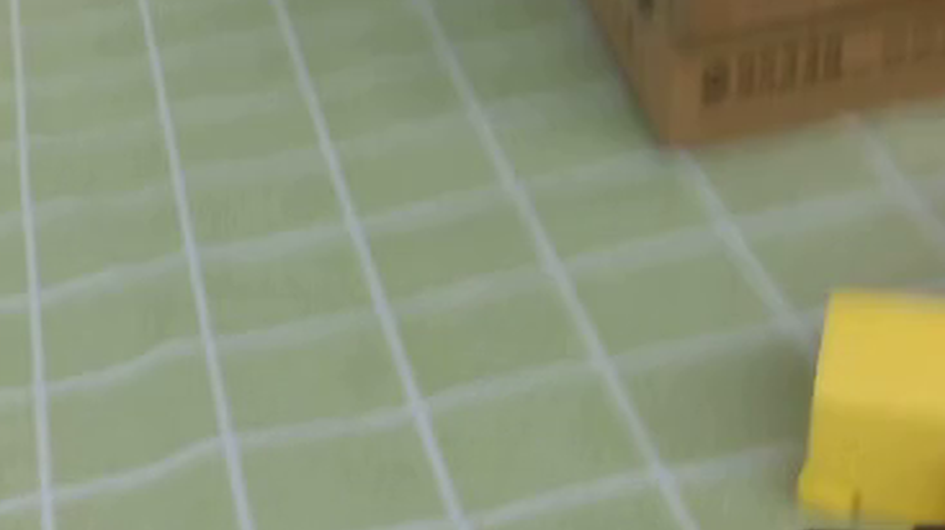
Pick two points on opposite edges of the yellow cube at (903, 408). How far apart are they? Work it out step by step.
Actual size: about 4.9 cm
Opposite edges: (889, 518), (919, 296)
Apparent size = sqrt((919 - 889)^2 + (518 - 296)^2) = 224 px
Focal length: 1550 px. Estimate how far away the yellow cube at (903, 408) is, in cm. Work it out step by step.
Depth = focal length * actual size / apparent size = 1550 * 4.9 / 224 = 33.9 cm
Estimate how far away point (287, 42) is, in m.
0.541
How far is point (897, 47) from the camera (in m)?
0.437
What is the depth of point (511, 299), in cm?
41.6
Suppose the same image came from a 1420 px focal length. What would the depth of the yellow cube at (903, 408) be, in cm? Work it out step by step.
Depth = focal length * actual size / apparent size = 1420 * 4.9 / 224 = 31.1 cm
